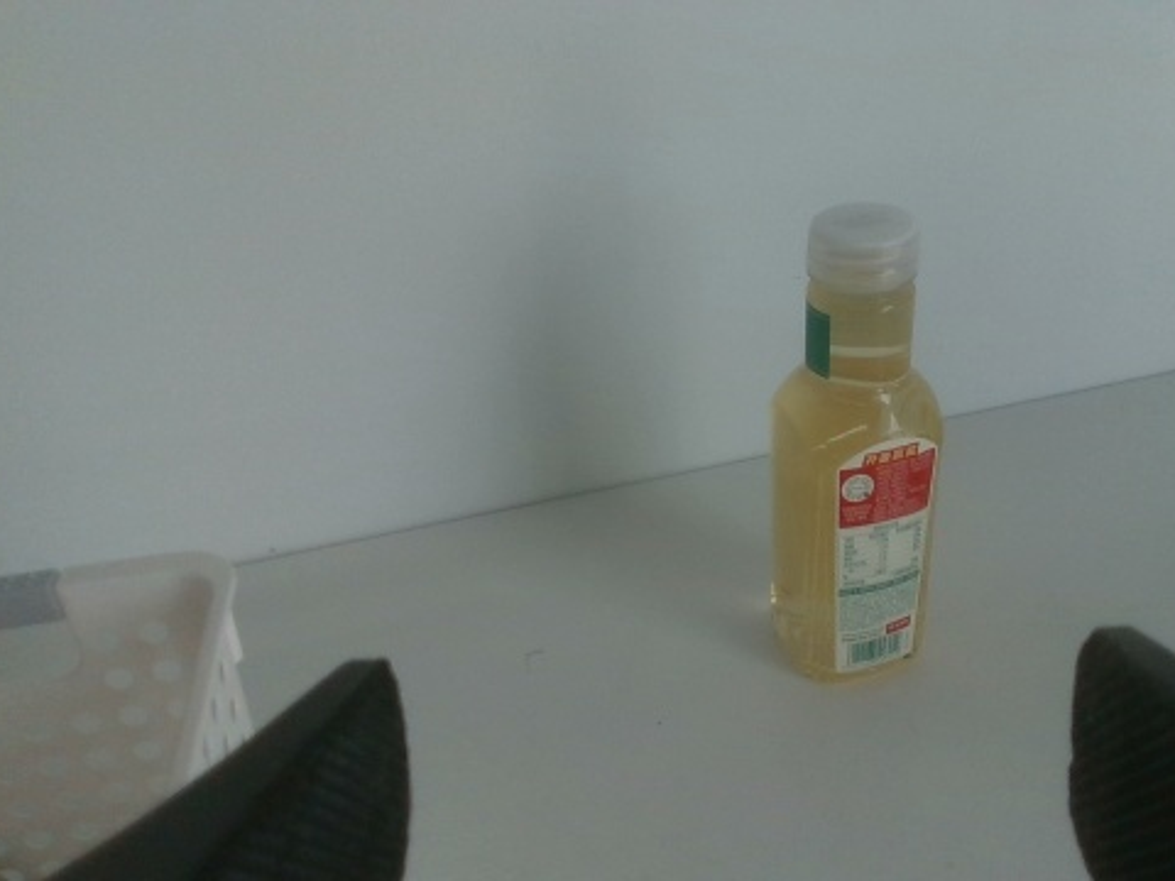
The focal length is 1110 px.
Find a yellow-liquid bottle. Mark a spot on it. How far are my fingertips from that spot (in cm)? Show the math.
Where the fingertips would meet: at (758, 713), depth ≈ 11.9 cm
Yellow-liquid bottle: at (855, 412), depth ≈ 39.9 cm
Forward = object depth - fingertip depth = 39.9 - 11.9 = 28.0 cm
Right of the fingertips ≈ 4.4 cm
Down from the fingertips ≈ -4.1 cm
Total distance = sqrt(forward^2 + right^2 + down^2) = sqrt(28.0^2 + 4.4^2 + (-4.1)^2) = 28.6 cm
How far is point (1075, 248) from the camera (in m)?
0.61
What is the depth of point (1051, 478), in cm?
59.2
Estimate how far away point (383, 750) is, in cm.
10.9
